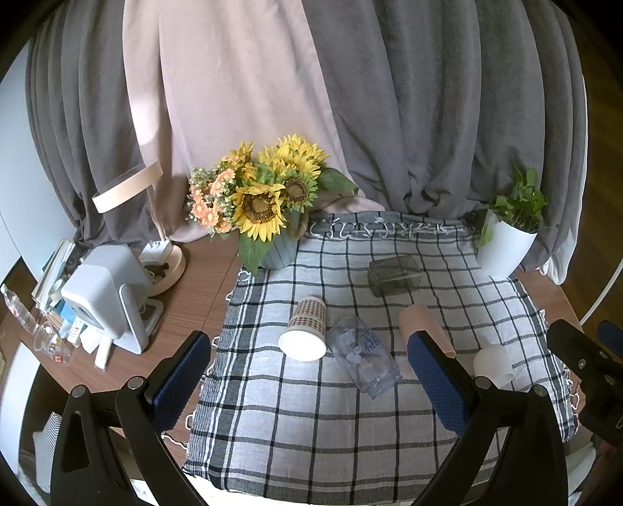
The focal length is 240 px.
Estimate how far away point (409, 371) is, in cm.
33.6
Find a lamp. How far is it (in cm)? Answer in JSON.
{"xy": [177, 267], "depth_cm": 53.3}
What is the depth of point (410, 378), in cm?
32.6
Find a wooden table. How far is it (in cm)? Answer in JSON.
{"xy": [187, 304], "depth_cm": 48.3}
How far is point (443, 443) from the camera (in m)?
0.233
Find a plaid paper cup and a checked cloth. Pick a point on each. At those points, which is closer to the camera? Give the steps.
Plaid paper cup: at (306, 329), depth ≈ 33.7 cm
Checked cloth: at (311, 435), depth ≈ 27.6 cm
Depths: 27.6 < 33.7
Answer: checked cloth
